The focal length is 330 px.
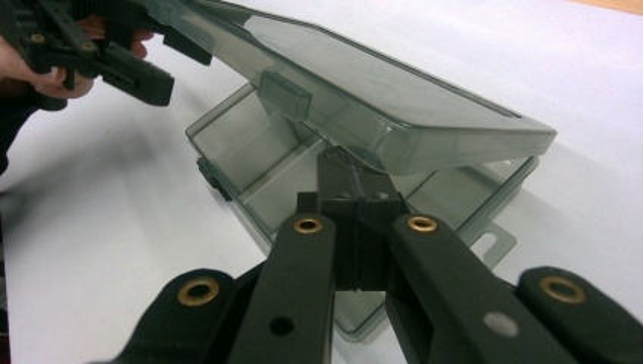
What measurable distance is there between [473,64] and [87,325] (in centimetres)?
34.7

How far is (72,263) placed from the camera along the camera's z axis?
268 mm

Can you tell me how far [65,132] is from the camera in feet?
1.276

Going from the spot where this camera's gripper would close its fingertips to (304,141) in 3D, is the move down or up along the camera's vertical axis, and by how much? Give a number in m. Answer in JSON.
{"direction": "up", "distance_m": 0.038}

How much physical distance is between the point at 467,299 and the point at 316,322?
25mm

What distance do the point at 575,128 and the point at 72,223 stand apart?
0.402 m

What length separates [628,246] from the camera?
0.163 metres

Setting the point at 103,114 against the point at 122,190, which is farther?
the point at 103,114

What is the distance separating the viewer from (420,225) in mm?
77

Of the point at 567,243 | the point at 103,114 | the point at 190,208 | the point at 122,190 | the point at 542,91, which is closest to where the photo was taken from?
the point at 567,243

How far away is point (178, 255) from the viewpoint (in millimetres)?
241

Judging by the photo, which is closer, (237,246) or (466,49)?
(237,246)

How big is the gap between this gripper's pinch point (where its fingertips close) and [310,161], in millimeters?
101

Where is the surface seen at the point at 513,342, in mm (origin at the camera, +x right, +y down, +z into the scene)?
(27, 22, 46)

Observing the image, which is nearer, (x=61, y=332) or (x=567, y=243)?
(x=567, y=243)

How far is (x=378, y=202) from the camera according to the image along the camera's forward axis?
8.2 cm

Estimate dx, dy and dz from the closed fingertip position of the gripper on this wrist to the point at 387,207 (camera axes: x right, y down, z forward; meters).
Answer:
(0.008, 0.000, -0.030)

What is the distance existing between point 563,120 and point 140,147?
1.173 feet

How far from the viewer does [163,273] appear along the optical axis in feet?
0.773

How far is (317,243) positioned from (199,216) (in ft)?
0.685

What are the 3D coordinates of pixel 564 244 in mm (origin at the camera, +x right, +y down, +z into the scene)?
(128, 33, 172)

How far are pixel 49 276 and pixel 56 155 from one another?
16.4cm

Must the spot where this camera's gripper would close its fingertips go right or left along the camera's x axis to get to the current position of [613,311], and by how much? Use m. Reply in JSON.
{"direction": "right", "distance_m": 0.038}

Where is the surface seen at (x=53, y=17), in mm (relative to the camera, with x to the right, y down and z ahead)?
(-156, -96, 191)

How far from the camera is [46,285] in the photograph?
26.3 cm

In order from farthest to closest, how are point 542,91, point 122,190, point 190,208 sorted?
point 122,190 → point 190,208 → point 542,91

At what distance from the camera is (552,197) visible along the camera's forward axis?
0.187 m
